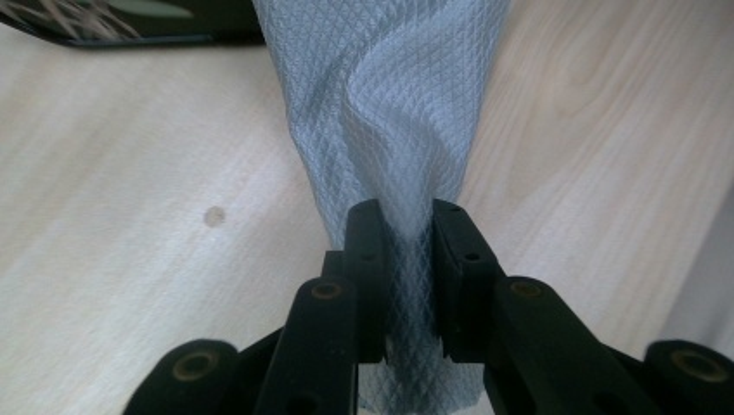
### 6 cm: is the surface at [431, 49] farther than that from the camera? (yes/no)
yes

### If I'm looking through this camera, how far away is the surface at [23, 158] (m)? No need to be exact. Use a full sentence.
The surface at [23, 158] appears at a camera distance of 0.11 m.

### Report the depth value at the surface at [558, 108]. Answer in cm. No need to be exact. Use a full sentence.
From the lens, the surface at [558, 108] is about 14 cm away.

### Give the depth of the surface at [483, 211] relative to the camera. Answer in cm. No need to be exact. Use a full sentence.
The range from the camera to the surface at [483, 211] is 13 cm.

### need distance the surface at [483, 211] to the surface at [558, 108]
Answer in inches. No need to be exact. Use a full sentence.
The actual distance between the surface at [483, 211] and the surface at [558, 108] is close to 2 in.

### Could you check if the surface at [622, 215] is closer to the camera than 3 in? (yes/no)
no

